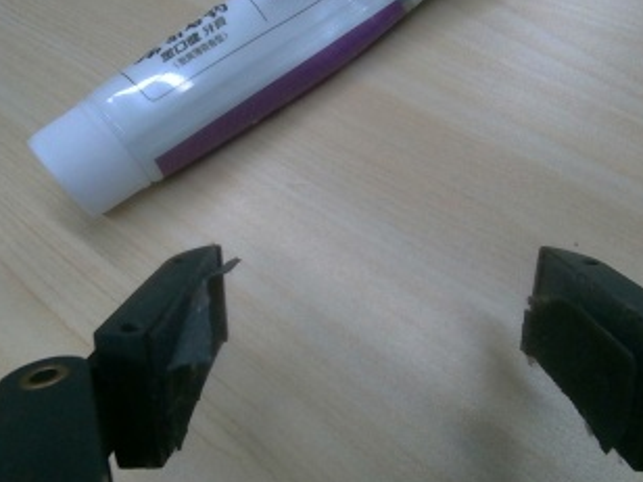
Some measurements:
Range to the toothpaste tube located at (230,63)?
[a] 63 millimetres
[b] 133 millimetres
b
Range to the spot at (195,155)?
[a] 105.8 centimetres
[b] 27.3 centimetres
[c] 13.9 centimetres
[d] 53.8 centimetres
c
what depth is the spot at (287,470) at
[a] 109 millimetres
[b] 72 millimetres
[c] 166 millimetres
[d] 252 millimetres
a
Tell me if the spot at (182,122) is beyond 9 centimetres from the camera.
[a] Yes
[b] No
a
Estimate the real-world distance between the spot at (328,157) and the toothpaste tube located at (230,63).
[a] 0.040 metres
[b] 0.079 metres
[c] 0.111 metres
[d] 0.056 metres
a
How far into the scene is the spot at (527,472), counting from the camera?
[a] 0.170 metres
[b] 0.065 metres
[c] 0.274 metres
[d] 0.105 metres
d
